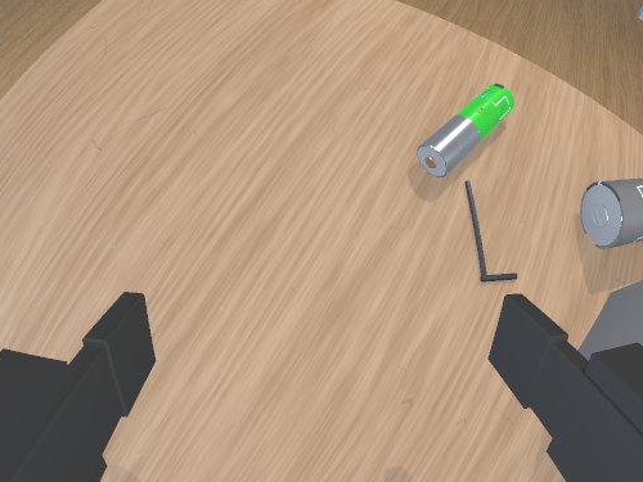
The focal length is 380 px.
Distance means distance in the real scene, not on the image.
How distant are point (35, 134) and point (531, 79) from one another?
319 mm

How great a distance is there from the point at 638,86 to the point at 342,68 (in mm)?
1742

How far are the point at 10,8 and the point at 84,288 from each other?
247.9 cm

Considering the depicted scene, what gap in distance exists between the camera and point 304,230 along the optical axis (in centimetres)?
16.4

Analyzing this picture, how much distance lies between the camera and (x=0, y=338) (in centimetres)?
14.2

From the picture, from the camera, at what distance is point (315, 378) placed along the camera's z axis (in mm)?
143

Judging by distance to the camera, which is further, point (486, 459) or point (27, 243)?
point (27, 243)

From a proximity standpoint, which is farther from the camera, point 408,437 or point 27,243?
point 27,243

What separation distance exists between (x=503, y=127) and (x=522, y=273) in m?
0.08

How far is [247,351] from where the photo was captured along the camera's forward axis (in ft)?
0.48

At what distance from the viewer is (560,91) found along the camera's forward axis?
0.648 ft

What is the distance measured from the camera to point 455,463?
130 mm

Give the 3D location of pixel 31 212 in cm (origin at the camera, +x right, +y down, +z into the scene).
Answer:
(-16.1, -1.4, 16.6)

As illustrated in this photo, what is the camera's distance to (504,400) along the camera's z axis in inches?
5.45

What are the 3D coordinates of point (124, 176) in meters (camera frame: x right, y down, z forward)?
(-0.101, -0.033, 0.173)

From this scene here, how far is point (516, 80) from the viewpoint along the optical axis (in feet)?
0.65

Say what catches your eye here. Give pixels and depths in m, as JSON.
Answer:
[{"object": "battery", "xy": [464, 130], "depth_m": 0.162}, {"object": "hex key", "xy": [480, 243], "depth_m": 0.160}]
